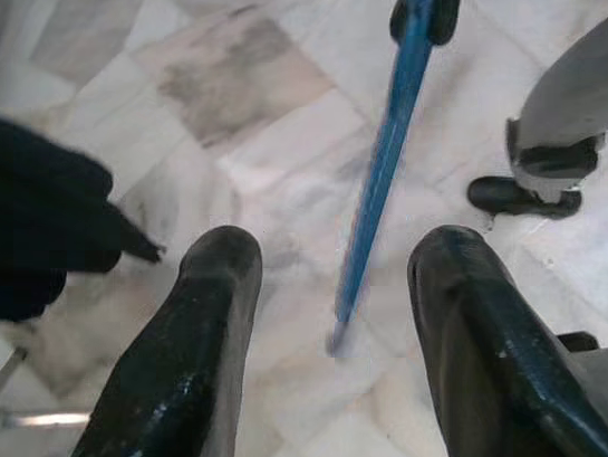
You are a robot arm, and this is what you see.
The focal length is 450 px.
(1) I'd like the distance from the camera to the point at column 567, row 259. (Unit: centimeters) Round it.
Solution: 78
(2) How far away from the viewer does the point at column 465, row 131 sit in centimeters? Round it.
Solution: 86
(3) Please tell me the depth of the point at column 292, row 417 as seen from the camera. (Unit: centimeters) Round it.
Solution: 85
(4) How far does the point at column 502, row 228 lie from the point of view of this shot in centimeters? Round it.
Solution: 81
